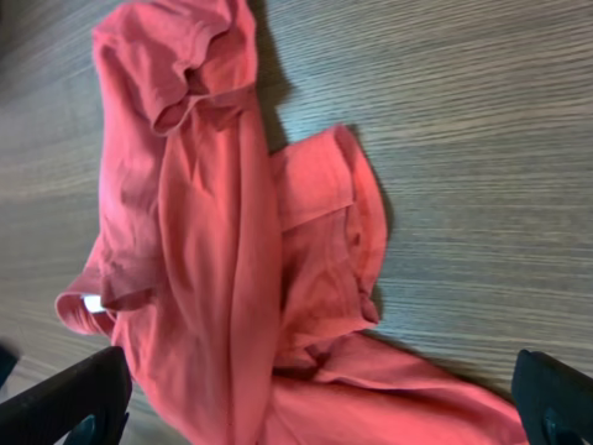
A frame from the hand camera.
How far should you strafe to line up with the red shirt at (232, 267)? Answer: left: 6.6 cm
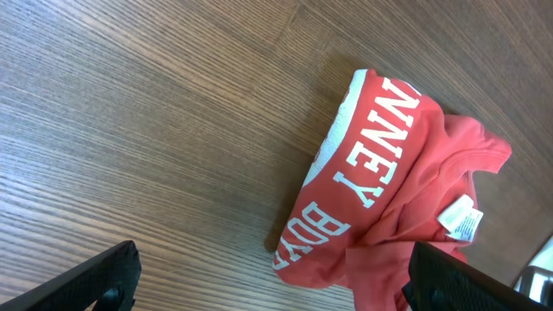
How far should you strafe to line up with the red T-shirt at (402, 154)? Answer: right: 11.3 cm
